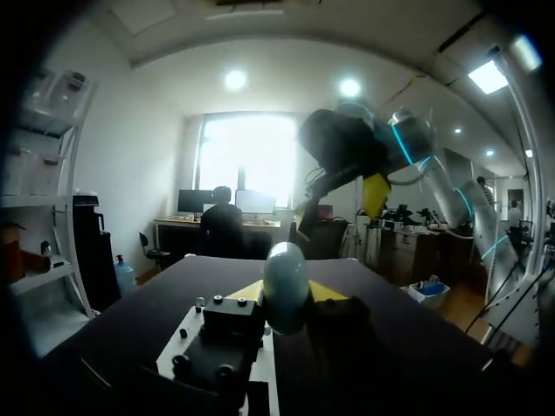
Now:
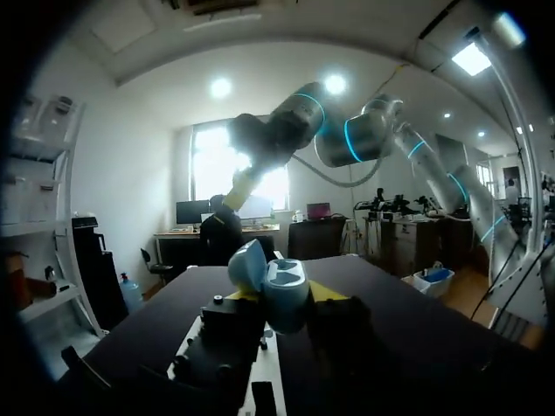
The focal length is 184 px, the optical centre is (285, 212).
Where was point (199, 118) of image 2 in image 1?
[211, 108]
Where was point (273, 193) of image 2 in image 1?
[276, 190]
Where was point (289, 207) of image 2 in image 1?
[292, 206]
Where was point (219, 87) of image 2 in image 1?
[234, 79]
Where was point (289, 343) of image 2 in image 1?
[287, 342]
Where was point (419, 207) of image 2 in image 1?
[421, 219]
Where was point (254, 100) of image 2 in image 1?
[268, 96]
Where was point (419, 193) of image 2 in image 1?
[423, 205]
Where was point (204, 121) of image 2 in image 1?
[216, 111]
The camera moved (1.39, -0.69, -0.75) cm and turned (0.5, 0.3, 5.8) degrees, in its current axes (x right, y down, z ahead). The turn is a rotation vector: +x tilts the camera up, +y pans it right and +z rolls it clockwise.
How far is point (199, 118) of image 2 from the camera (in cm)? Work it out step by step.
Match in image 1: (211, 108)
Lens distortion: too large to triangulate
Depth by eye ≈ 245.6 cm
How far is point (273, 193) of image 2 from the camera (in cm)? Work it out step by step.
Match in image 1: (276, 190)
Lens distortion: small
Corrected for the turn = (276, 190) rotated by (-0.5, -0.3, -5.8) degrees = (273, 193)
Disparity in x = 273 − 273 = 0 px, too small to triangulate
Depth by eye ≈ 275.2 cm
